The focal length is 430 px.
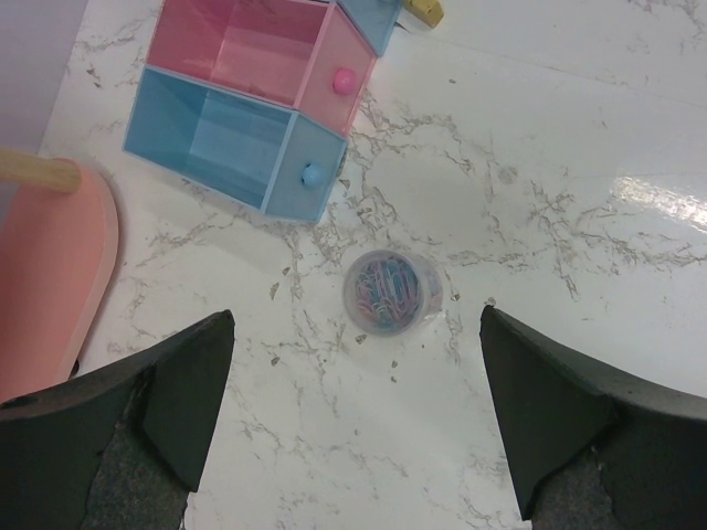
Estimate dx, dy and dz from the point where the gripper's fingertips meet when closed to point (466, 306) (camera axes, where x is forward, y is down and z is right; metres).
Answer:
(0.166, 0.010, 0.080)

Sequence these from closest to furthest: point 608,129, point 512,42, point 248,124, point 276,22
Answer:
point 608,129, point 512,42, point 276,22, point 248,124

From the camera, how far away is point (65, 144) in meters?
0.512

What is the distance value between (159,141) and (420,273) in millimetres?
271

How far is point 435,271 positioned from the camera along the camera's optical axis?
326 mm

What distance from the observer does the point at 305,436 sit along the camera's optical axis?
36.5 cm

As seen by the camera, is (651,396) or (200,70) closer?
(651,396)

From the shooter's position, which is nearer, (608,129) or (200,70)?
(608,129)

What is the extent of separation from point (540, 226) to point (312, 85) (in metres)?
0.186

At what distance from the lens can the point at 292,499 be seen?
367 millimetres

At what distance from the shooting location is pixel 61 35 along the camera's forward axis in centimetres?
50.2

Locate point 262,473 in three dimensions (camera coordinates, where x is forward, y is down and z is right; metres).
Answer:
(0.380, 0.183, -0.086)

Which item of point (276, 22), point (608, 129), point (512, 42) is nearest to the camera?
point (608, 129)

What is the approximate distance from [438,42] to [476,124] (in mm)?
75

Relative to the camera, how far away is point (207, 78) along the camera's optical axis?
41.8 cm

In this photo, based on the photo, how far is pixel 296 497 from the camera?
0.365m

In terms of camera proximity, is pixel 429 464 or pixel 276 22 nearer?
pixel 429 464

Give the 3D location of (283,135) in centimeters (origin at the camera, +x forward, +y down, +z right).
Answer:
(38.4, -11.7, -6.8)

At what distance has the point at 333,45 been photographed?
0.302 m

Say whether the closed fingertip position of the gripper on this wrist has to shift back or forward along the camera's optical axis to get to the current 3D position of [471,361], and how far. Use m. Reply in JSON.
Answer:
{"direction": "forward", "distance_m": 0.164}

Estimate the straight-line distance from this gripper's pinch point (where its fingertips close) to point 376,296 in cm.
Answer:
15.6

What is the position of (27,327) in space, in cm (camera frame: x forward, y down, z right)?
(48.0, 6.8, -37.3)

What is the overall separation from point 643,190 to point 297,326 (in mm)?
273

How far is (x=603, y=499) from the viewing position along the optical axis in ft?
0.245

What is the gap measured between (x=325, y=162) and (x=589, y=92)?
193 mm

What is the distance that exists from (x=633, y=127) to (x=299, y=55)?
26.9 centimetres

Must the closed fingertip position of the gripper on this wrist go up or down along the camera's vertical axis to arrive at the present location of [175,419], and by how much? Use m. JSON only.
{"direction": "down", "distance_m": 0.018}
